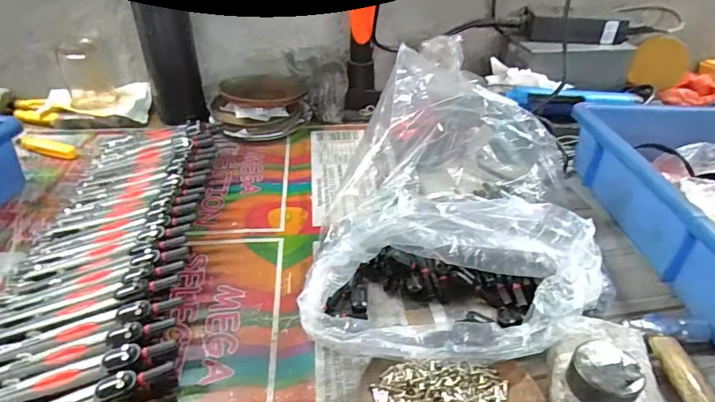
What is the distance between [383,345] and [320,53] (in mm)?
467

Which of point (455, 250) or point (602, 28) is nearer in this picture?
point (455, 250)

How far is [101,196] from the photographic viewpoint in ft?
1.41

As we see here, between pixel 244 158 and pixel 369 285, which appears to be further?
pixel 244 158

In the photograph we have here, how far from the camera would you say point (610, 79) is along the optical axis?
644 millimetres

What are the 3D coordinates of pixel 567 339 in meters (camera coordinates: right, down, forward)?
(0.142, 0.093, 0.308)

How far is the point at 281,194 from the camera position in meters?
0.49

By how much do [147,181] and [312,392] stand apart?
26.6cm

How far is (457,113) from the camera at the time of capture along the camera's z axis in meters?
0.41

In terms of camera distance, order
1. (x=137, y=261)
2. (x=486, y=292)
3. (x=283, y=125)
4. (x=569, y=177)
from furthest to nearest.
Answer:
(x=283, y=125), (x=569, y=177), (x=486, y=292), (x=137, y=261)

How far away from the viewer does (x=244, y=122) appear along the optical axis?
1.937 ft

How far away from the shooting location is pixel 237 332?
1.116 feet

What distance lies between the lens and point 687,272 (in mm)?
357

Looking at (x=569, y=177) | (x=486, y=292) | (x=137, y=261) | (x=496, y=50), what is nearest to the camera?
(x=137, y=261)

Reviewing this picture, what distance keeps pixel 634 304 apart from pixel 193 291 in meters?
0.36

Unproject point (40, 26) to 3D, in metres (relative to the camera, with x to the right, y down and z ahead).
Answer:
(-0.416, -0.228, 0.599)

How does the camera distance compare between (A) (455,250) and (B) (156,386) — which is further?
(A) (455,250)

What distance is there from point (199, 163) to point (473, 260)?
0.28 meters

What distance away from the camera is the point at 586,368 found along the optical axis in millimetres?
265

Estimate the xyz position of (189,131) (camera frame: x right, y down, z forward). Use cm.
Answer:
(-19.0, -7.8, 51.6)

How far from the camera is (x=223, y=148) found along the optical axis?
565 mm

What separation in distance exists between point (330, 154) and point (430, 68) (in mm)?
179

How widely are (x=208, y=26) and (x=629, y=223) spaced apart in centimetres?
56.6
